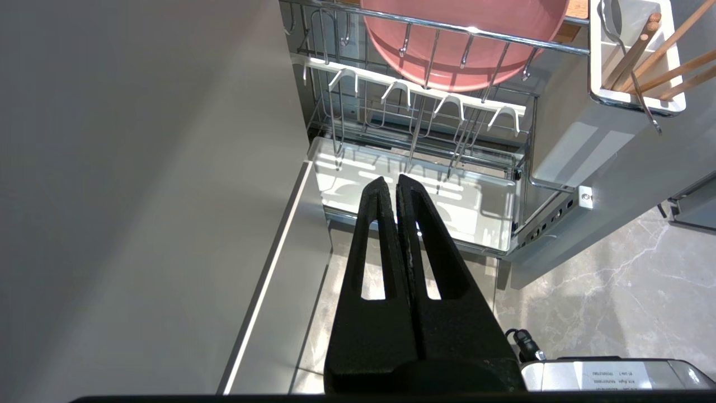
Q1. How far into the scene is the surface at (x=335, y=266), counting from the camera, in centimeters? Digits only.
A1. 97.3

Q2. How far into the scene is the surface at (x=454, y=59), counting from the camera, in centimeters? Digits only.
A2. 42.1

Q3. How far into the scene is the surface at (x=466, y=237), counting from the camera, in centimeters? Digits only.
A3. 66.6

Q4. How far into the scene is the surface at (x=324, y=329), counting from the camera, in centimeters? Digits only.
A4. 90.0

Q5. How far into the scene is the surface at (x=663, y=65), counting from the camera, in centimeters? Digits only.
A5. 32.4

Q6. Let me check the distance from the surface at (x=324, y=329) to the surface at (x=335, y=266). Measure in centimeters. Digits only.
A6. 16.5

